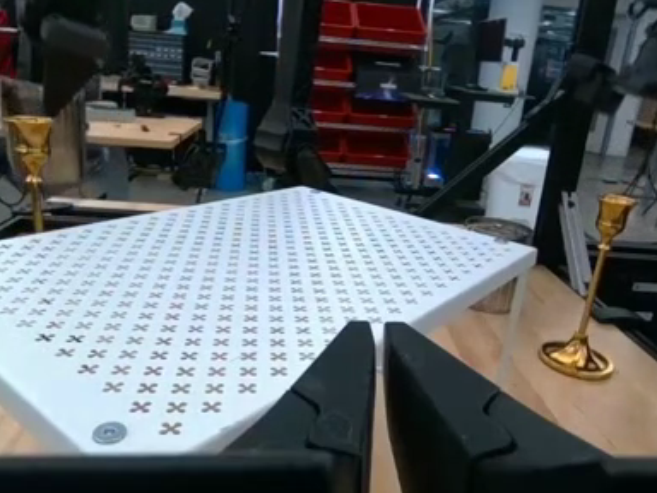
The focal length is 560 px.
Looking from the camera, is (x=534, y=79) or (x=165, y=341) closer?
(x=165, y=341)

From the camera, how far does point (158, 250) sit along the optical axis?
314 mm

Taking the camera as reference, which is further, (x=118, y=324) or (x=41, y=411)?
(x=118, y=324)

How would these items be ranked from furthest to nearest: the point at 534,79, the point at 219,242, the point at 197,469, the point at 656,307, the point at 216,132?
1. the point at 534,79
2. the point at 216,132
3. the point at 656,307
4. the point at 219,242
5. the point at 197,469

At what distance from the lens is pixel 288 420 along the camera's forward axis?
0.219 feet

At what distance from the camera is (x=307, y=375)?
0.263ft

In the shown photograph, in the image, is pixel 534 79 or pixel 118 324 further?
pixel 534 79

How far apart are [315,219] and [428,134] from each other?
125.87 inches

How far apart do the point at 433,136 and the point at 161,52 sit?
1.707 m

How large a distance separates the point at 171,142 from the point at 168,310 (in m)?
1.760

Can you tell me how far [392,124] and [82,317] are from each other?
3.352 meters

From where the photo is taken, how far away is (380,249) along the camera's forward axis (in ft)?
1.162

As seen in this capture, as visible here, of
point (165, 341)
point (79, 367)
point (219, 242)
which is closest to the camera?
point (79, 367)

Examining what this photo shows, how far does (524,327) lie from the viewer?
58.4cm

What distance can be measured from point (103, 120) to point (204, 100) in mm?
1015

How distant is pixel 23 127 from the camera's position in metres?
0.478

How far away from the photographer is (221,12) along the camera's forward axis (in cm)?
345.0

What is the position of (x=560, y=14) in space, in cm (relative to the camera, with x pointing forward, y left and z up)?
(394.4, -165.2, 165.1)

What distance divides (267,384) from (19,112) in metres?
0.469

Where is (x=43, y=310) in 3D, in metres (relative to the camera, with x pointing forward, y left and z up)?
(0.235, 0.121, -0.027)

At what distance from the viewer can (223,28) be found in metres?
3.478

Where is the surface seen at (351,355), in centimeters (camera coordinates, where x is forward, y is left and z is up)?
(8.8, -0.4, -1.7)

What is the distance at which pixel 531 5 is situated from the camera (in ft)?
12.779
